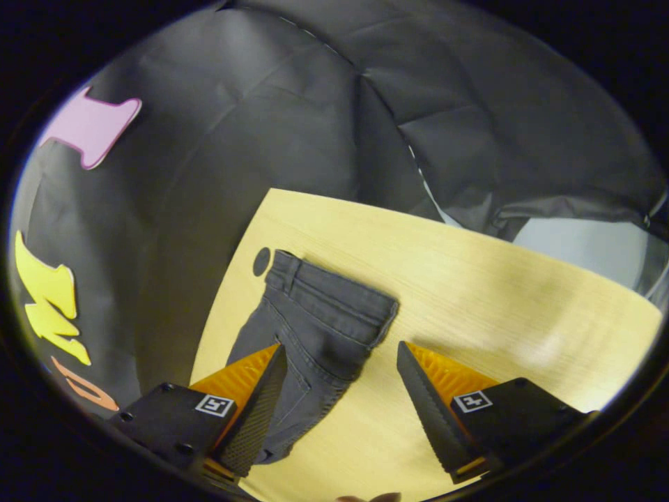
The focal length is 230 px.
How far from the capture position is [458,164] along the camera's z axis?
605mm

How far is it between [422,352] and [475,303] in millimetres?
51

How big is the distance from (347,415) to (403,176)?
748mm

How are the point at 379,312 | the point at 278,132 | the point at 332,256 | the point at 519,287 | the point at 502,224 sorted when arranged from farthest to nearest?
the point at 502,224 > the point at 278,132 > the point at 332,256 > the point at 379,312 > the point at 519,287

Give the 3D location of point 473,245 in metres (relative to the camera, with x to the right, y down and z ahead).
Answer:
(0.101, -0.005, 0.139)

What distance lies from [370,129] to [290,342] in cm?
58.2

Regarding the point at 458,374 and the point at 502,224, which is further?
the point at 502,224

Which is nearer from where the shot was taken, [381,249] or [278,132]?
[381,249]

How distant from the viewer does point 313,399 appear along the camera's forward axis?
0.542 ft

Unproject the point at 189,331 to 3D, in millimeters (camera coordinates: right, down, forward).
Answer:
(-382, 236, 460)

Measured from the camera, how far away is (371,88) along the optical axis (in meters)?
0.434

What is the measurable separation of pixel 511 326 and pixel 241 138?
21.13 inches

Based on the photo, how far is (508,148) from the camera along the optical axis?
45.4 cm

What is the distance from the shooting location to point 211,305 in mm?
488

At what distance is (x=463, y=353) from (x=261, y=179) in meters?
0.506

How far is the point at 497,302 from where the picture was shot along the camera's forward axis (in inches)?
4.44

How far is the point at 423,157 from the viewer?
2.100ft

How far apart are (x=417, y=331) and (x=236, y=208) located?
45.8 cm

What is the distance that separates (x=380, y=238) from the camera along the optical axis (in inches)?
8.02

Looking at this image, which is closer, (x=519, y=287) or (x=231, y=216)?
(x=519, y=287)

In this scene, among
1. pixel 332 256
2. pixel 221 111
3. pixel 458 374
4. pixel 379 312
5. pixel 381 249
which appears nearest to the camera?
pixel 458 374

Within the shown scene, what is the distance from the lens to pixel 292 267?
0.842 feet

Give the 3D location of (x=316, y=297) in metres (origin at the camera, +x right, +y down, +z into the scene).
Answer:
(-0.018, 0.052, 0.214)
